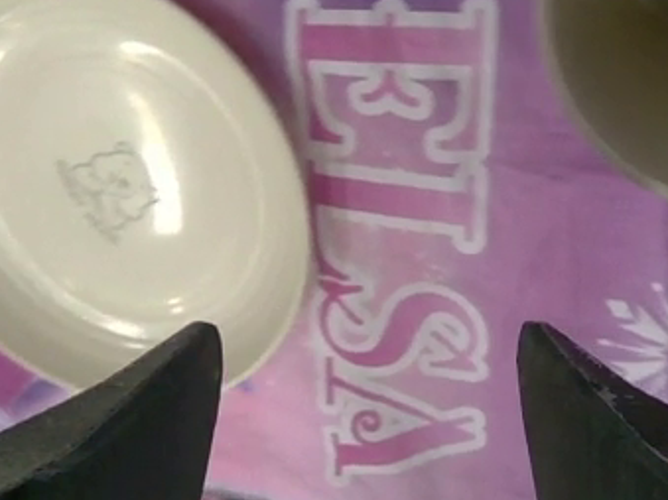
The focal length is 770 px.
Is point column 300, row 361 at a shallower depth than point column 77, row 26? (Y/N)
Answer:
N.
Is point column 554, row 276 at a shallower depth than point column 460, row 426? (Y/N)
Answer:
Y.
Let me know the depth of point column 495, row 323.
Answer:
31.8 centimeters.
Along the viewing direction, how far away is point column 330, row 217?
Answer:
31.6 centimeters.
